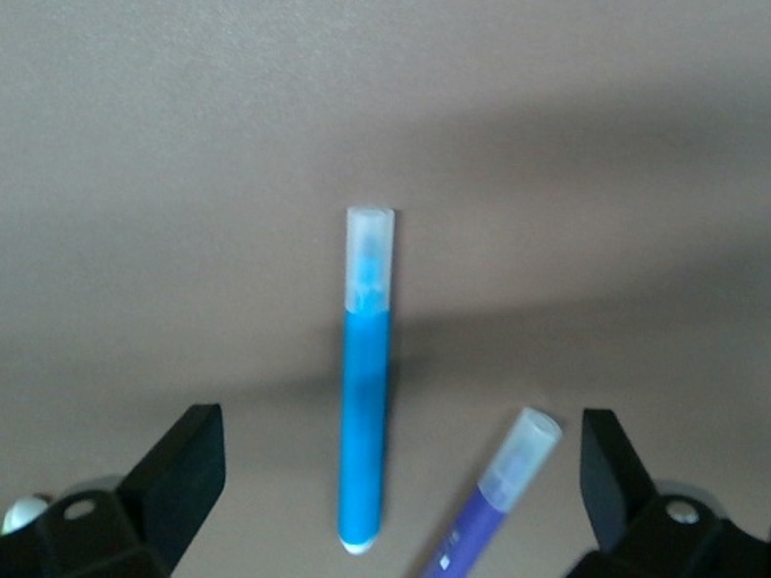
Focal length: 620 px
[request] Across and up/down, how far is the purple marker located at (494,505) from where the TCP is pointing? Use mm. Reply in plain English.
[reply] Shift it 28 mm to the right and 60 mm down.
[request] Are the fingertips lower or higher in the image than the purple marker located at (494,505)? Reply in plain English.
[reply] In the image, the fingertips appear higher than the purple marker located at (494,505).
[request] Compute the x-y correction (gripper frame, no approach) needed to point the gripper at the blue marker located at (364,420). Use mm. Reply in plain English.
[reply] Aligning the claw with the blue marker located at (364,420) in the end effector's frame takes 19 mm to the left and 25 mm down.
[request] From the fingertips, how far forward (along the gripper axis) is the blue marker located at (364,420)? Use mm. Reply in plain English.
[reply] I'd say 53 mm.
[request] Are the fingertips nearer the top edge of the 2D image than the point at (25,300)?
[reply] No.
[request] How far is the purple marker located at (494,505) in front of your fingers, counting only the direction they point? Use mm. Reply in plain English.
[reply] 55 mm more.
